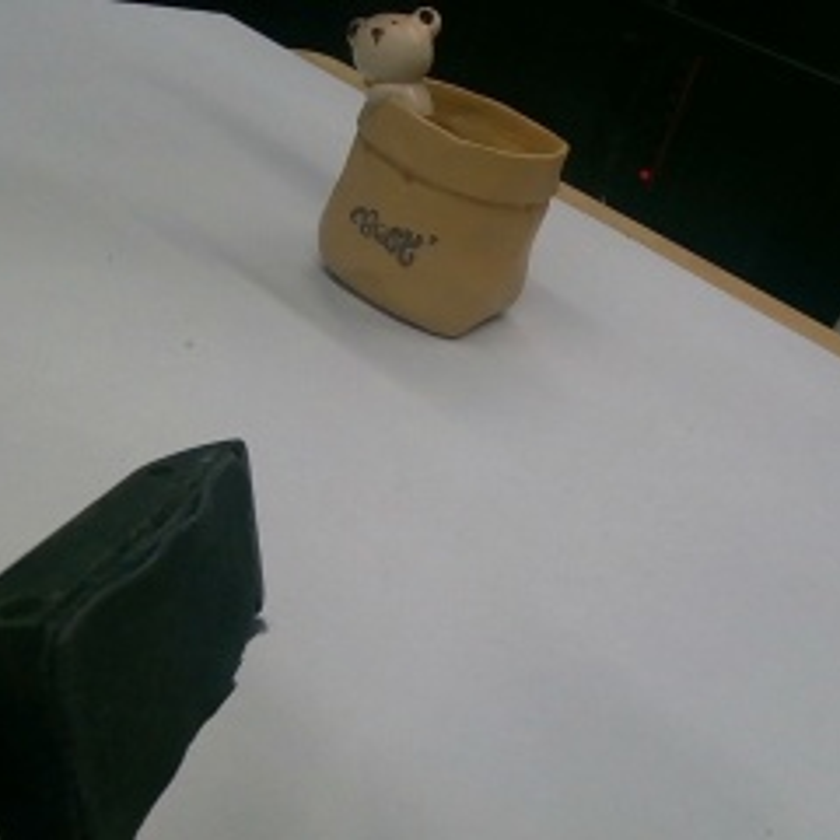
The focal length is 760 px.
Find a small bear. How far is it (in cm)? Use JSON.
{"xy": [393, 40], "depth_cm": 25.7}
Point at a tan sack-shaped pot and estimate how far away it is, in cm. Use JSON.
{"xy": [449, 183], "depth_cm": 26.6}
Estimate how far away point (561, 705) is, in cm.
17.7
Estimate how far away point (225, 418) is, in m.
0.222
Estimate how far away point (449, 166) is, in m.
0.262
